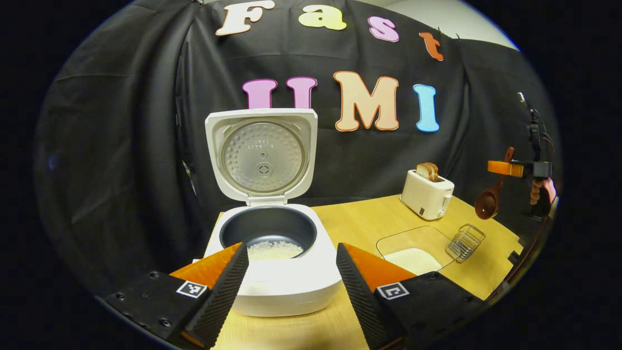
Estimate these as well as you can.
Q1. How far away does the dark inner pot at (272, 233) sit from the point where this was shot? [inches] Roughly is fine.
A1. The dark inner pot at (272, 233) appears at a camera distance of 17 inches.

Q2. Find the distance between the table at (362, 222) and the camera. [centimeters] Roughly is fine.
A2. The table at (362, 222) appears at a camera distance of 61 centimeters.

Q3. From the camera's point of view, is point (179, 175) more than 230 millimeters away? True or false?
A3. True

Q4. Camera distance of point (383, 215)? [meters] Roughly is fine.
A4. Point (383, 215) has a depth from the camera of 0.65 meters.

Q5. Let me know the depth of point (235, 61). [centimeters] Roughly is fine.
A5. The camera sees point (235, 61) at a depth of 56 centimeters.

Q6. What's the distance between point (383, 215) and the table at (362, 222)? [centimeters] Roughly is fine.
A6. Point (383, 215) and the table at (362, 222) sit about 10 centimeters from each other.

